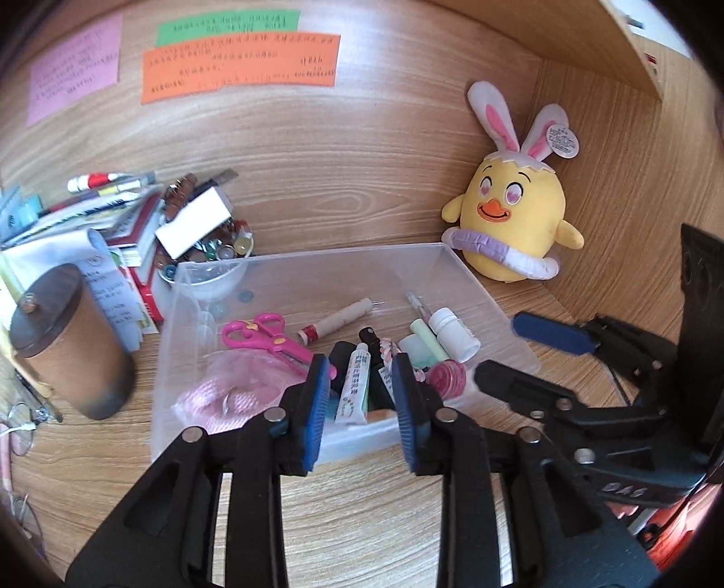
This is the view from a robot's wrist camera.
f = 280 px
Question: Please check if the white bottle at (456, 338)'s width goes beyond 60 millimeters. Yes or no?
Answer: no

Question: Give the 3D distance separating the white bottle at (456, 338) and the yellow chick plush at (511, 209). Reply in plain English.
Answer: About 180 millimeters apart.

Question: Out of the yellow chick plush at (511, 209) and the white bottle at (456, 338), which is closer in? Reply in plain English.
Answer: That's the white bottle.

